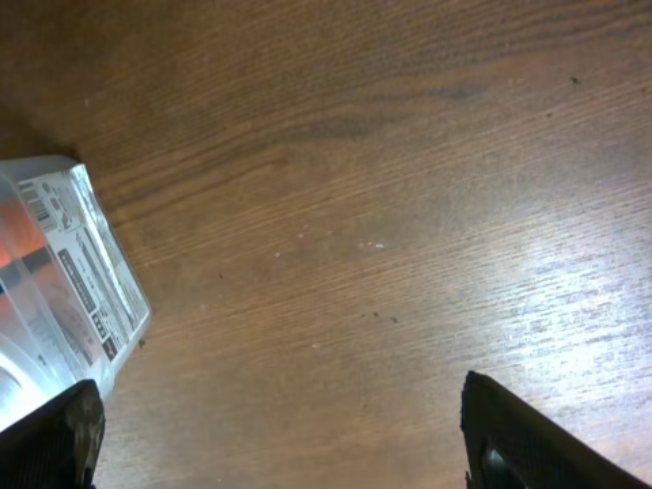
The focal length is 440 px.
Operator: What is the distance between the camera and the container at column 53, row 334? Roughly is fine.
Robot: 174 mm
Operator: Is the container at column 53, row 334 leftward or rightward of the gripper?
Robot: Left
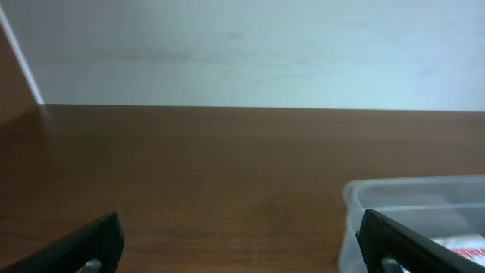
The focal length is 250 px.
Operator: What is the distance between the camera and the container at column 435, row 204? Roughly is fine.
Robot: 242 mm
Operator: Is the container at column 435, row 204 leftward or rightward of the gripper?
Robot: Right
